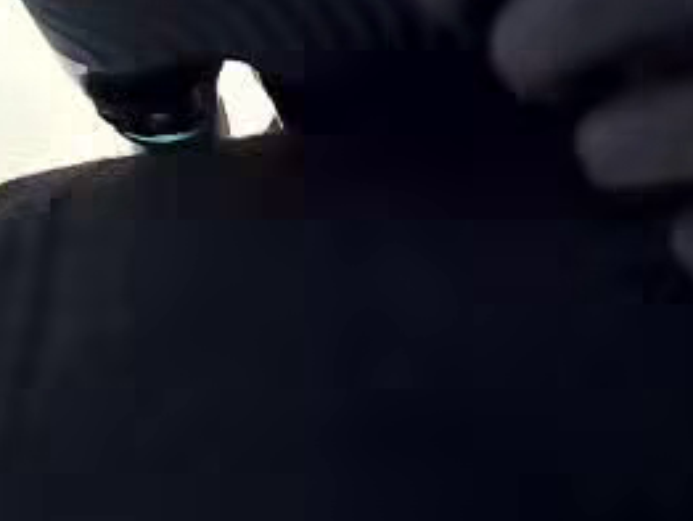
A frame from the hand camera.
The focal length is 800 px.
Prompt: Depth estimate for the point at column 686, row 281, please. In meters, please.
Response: The camera is 0.070 meters from the point at column 686, row 281.

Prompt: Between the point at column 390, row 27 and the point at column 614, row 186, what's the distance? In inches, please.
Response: I get 1.0 inches.

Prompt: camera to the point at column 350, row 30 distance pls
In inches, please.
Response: About 3.2 inches.

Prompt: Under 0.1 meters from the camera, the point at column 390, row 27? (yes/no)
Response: yes

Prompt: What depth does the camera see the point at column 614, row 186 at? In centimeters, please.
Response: Depth: 6.9 centimeters.

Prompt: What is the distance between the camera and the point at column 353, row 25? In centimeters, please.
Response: Close to 8.0 centimeters.

